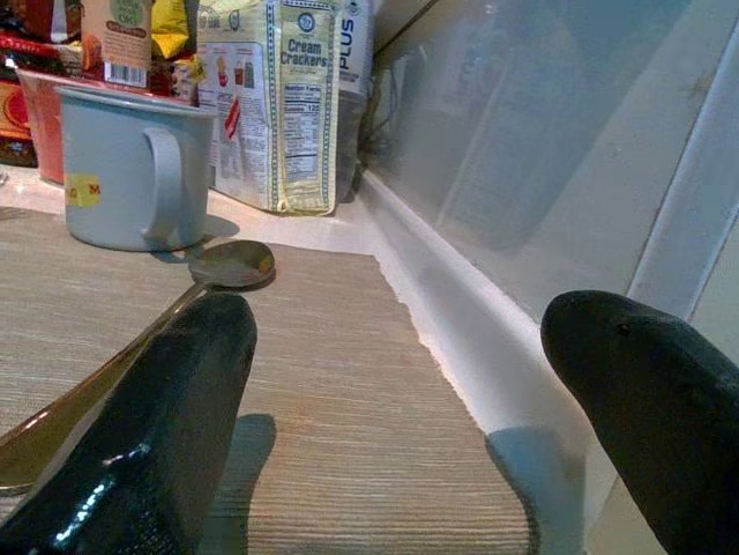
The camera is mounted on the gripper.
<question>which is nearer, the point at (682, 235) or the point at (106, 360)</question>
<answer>point at (682, 235)</answer>
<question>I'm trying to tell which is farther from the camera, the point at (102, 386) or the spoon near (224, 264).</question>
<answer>spoon near (224, 264)</answer>
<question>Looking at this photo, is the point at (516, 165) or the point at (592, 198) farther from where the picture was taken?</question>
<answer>point at (516, 165)</answer>
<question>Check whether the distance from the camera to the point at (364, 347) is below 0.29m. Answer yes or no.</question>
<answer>Yes.</answer>
